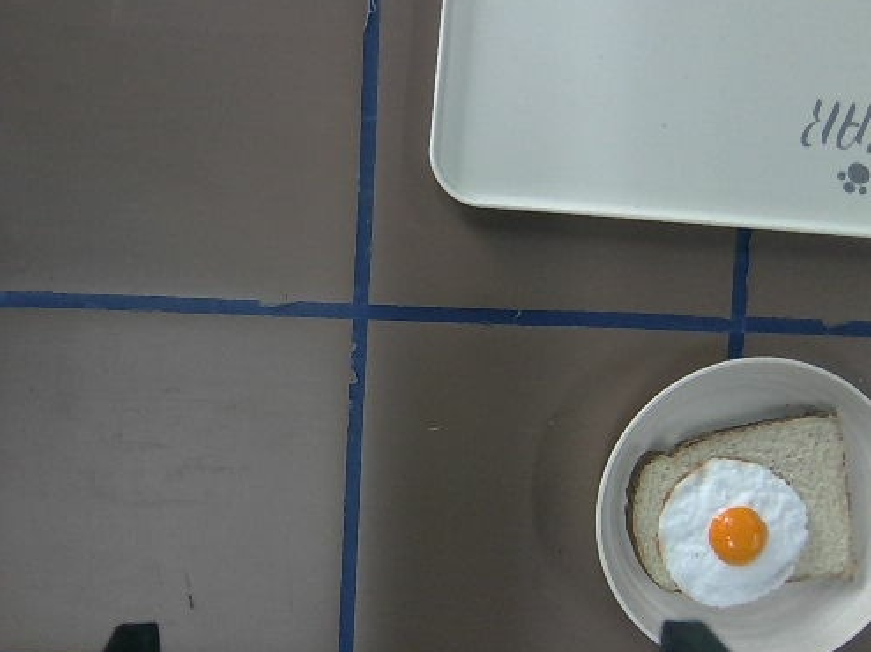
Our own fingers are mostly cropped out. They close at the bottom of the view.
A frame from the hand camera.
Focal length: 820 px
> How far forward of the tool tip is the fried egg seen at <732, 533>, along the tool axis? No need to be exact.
around 0.33 m
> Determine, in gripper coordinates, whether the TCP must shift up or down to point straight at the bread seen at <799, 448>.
down
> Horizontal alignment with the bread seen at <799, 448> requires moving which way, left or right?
right
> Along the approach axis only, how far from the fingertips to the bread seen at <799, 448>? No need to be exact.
around 0.35 m
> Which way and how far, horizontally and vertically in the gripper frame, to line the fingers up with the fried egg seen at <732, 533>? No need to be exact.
right by 0.22 m, down by 0.09 m
